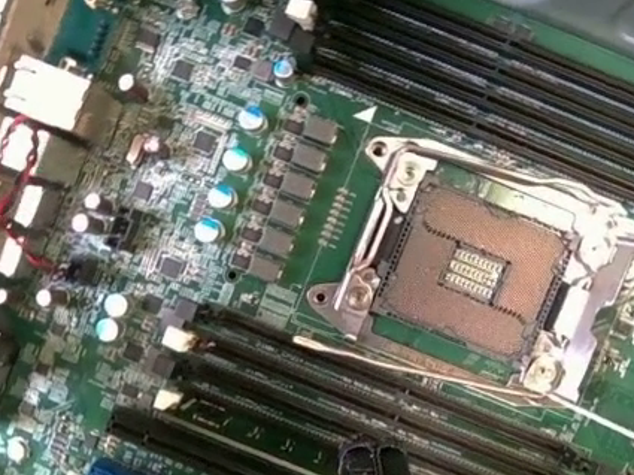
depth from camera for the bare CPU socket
20.7 centimetres
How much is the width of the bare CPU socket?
5.7 centimetres
